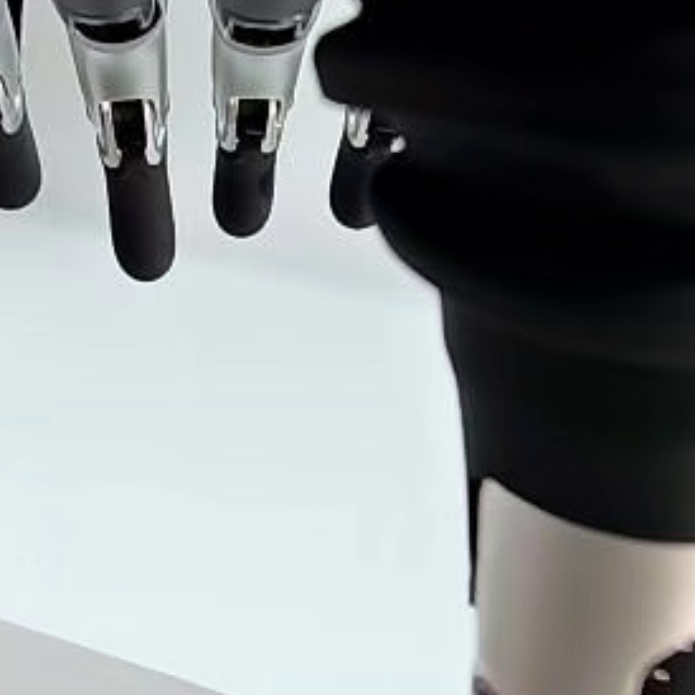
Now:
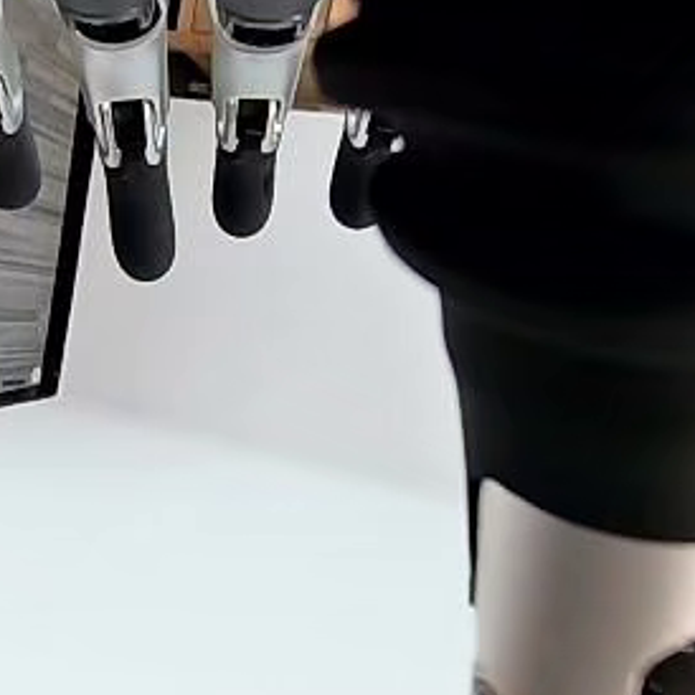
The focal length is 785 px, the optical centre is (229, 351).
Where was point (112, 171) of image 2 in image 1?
on the gripper
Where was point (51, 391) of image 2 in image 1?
hidden
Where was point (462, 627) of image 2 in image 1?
[415, 406]
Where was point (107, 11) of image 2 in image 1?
on the gripper
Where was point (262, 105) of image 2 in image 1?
on the gripper
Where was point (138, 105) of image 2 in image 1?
on the gripper
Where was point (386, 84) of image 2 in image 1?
on the gripper
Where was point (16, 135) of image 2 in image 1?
on the gripper
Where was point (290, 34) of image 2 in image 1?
on the gripper
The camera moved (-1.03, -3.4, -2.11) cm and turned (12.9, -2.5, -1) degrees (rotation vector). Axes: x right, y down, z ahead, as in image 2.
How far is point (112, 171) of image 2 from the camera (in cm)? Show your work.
In image 1: it moves with the camera, so can't triangulate
Depth by eye: about 17.6 cm
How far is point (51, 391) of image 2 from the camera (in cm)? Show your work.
In image 1: hidden, so can't triangulate
Depth by eye: about 141.2 cm
